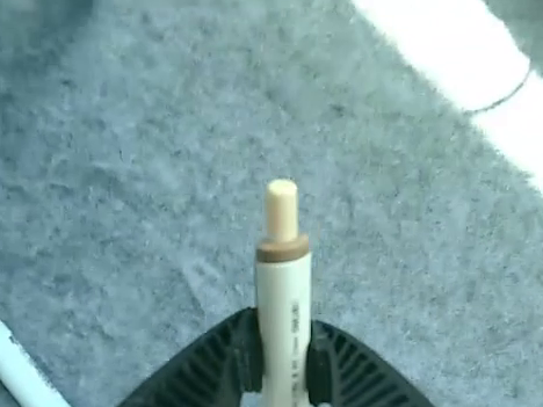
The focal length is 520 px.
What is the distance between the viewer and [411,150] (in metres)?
0.230

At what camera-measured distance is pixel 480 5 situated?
0.238 meters

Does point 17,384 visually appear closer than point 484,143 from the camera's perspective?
Yes

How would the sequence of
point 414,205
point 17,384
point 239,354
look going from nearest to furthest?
point 239,354 < point 17,384 < point 414,205

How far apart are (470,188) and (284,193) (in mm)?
151

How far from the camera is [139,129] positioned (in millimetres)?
215

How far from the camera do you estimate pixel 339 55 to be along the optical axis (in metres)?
0.228

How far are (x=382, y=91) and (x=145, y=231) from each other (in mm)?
117

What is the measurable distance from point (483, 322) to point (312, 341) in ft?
0.461

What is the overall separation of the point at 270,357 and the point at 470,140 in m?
0.159

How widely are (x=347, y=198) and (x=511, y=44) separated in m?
0.107

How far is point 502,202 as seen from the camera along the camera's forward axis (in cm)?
23.4

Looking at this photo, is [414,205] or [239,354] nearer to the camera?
[239,354]

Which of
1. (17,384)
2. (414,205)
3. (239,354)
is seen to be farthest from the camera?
(414,205)

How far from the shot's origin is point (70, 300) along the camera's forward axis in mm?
207

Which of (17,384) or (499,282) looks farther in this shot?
(499,282)

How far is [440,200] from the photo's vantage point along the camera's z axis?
9.05 inches

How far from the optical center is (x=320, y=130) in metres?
0.225

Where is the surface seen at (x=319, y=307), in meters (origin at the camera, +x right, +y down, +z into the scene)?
(0.020, 0.044, 0.219)

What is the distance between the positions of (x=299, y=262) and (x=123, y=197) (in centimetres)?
11.8

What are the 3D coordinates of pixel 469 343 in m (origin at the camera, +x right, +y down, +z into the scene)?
(0.089, 0.063, 0.227)

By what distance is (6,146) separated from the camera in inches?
8.19

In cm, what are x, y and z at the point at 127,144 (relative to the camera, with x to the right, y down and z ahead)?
(-5.7, -2.3, 21.4)
